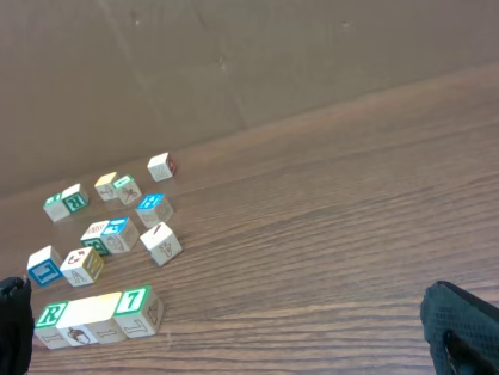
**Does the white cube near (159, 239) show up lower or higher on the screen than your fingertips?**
higher

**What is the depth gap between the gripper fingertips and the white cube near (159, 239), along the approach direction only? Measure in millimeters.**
264 mm

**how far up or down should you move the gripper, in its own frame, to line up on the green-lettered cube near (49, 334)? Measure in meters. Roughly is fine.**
0.22 m down

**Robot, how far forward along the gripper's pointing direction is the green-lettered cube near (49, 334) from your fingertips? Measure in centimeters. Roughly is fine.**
18 cm

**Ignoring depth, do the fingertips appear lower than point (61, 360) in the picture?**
no

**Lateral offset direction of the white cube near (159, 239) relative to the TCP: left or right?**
left

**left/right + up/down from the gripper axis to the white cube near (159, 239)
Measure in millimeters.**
86 mm to the left; 176 mm down

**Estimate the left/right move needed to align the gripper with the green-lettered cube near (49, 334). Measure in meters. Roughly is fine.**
0.18 m to the left

